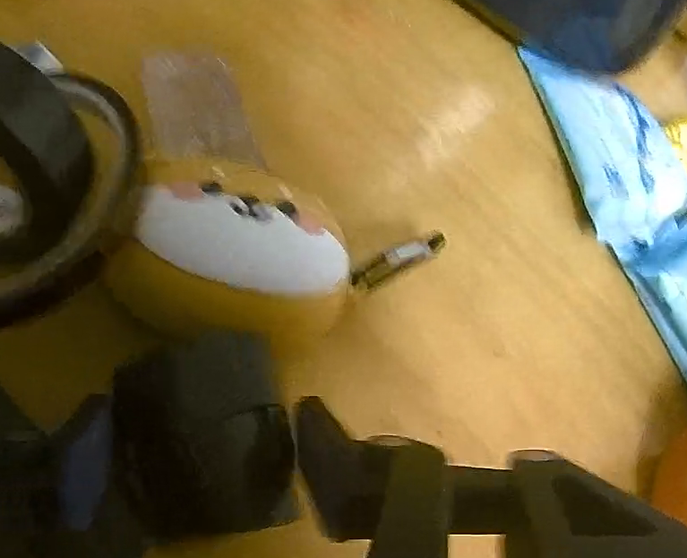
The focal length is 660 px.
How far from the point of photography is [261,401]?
0.129 m

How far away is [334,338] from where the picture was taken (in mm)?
219

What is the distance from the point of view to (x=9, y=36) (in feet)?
0.725

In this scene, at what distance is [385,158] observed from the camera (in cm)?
26.8

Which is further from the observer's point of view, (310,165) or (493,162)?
(493,162)

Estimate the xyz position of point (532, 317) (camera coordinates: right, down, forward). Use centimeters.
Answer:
(7.6, 1.6, 26.1)

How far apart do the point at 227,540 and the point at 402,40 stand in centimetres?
24.2

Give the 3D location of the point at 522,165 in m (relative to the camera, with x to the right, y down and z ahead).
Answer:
(0.085, -0.052, 0.305)

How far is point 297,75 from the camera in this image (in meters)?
0.271

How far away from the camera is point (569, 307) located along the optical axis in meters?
0.273

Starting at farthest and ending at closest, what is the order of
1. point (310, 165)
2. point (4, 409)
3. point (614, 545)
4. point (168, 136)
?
point (310, 165), point (168, 136), point (4, 409), point (614, 545)

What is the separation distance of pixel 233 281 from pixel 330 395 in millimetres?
59

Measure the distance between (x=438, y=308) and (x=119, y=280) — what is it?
0.393 ft

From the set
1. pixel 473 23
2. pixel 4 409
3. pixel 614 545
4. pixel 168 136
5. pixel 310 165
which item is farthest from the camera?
pixel 473 23

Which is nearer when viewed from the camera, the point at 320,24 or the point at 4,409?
the point at 4,409

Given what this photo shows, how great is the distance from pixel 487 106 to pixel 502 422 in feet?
0.519

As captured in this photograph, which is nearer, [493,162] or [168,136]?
[168,136]

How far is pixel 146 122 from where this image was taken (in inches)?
8.97

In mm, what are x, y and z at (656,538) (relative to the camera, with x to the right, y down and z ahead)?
(40, 32, 73)

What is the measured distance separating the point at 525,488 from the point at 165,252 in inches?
4.30

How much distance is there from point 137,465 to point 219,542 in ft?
0.200

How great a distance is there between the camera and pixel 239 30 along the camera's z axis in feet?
0.889

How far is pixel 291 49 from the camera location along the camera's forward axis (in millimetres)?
278
